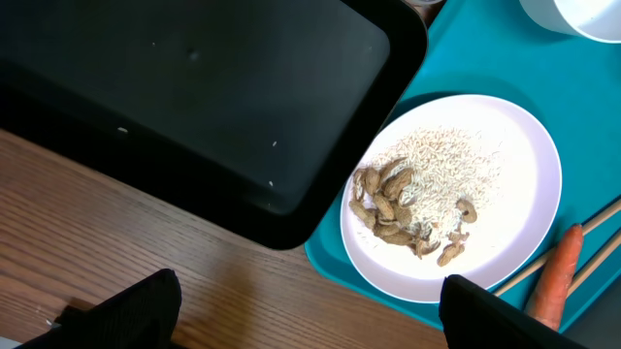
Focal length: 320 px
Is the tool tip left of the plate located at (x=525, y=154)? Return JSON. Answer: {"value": true}
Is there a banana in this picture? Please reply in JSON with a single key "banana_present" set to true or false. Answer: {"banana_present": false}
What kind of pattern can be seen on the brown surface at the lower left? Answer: It has a streaky wood-grain pattern.
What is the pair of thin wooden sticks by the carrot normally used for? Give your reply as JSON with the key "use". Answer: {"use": "picking up and eating food"}
